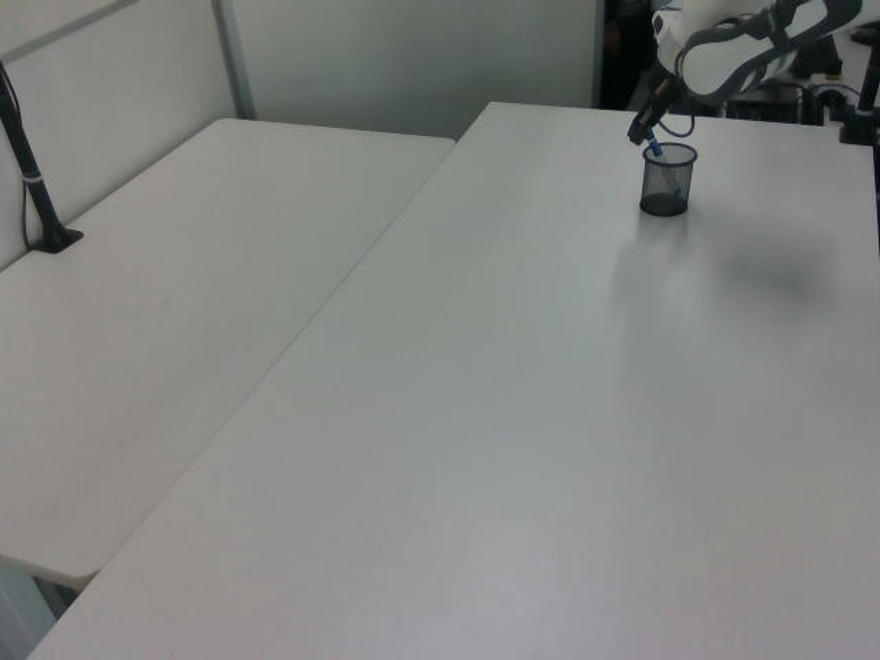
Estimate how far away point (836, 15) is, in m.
0.984
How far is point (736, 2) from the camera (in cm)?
114.9
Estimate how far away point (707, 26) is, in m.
1.187
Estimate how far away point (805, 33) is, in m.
1.015
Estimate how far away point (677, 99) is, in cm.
131.4
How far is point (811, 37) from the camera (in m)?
1.013
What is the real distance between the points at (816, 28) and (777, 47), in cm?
5.1
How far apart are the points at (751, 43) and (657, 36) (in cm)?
25.2
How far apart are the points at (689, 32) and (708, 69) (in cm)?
13.3
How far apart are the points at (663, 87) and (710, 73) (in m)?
0.192
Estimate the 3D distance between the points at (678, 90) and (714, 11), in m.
0.148
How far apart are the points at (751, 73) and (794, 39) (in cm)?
7.5
